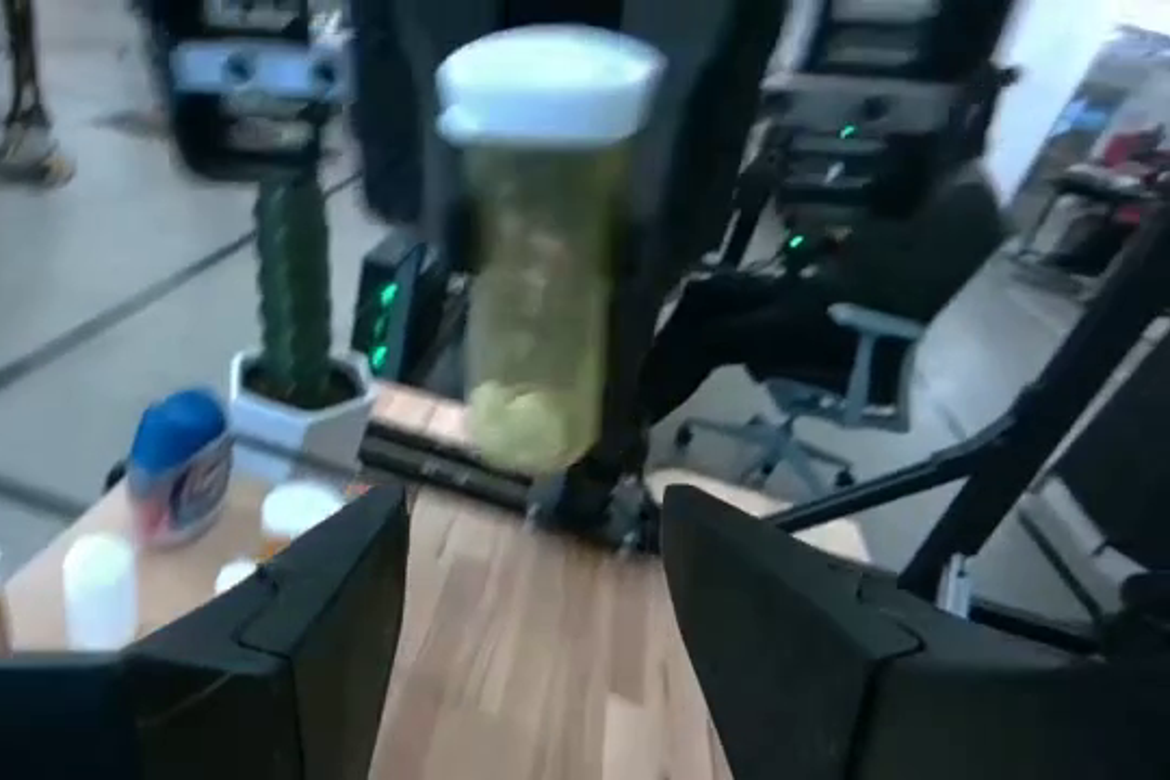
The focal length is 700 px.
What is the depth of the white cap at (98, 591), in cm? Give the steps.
Physical size ≈ 3.6 cm
Edges: (63, 591), (137, 591)
Apparent size = 137 − 63 = 74 px
Distance = focal length × physical size ÷ apparent size = 700 × 3.6 ÷ 74 = 34.1 cm
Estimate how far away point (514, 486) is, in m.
0.806
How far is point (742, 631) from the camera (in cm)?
8.0
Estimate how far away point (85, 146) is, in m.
4.028
